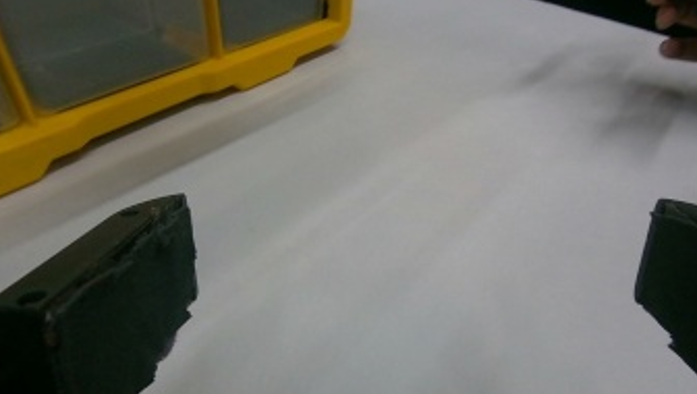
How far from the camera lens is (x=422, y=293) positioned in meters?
0.207

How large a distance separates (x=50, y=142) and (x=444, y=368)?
0.741 ft

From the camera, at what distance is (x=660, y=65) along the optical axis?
1.449 feet

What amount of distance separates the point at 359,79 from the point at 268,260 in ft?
0.650

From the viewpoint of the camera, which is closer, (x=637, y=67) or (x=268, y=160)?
(x=268, y=160)

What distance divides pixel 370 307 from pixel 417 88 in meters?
0.217

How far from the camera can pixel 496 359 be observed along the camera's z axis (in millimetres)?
183

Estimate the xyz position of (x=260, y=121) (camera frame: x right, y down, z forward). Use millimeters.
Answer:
(-59, -51, 306)

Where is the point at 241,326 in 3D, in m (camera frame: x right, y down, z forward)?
(-0.044, 0.054, 0.188)

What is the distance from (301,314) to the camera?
0.195 m

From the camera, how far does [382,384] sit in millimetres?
173

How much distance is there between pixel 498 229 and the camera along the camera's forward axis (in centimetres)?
24.3

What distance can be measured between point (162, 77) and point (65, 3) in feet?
0.222

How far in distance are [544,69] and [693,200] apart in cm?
18.5

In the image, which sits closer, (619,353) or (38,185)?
(619,353)

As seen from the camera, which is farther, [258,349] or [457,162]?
[457,162]

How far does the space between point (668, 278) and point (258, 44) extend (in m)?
0.321

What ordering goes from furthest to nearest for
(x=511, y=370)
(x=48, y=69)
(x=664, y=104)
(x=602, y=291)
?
(x=664, y=104) → (x=48, y=69) → (x=602, y=291) → (x=511, y=370)

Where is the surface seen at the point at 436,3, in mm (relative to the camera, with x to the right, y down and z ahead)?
(104, -229, 525)

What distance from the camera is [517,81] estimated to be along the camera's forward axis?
1.263 ft

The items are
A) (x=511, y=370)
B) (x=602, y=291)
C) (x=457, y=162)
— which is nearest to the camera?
(x=511, y=370)

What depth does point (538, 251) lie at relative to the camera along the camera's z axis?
23.2 cm

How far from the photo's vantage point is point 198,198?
9.61 inches
